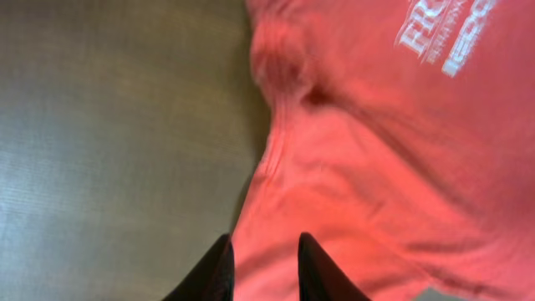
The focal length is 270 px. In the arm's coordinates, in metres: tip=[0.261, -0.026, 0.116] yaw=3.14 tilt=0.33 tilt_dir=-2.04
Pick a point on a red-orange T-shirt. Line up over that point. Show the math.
Red-orange T-shirt: pixel (394, 79)
Where the gripper would land: (242, 168)
Error right in the image ≈ 0.126 m
Error up in the image ≈ 0.073 m
Image right, in the arm's axes = (cos(yaw), sin(yaw)) = (cos(3.14), sin(3.14)) = (-1.000, 0.002)
Image up, in the arm's axes = (-sin(yaw), cos(yaw)) = (-0.002, -1.000)
Move = error right × image right + error up × image up = 0.126 × (-1.000, 0.002) + 0.073 × (-0.002, -1.000) = (-0.126, -0.073) m
New position = tip + move = (0.261, -0.026) + (-0.126, -0.073) = (0.135, -0.099) m
Distance to move = √((-0.126)² + (-0.073)²) = 0.146 m
Lined up before the move (within 0.02 m)? 0.146 ≥ 0.02, so no
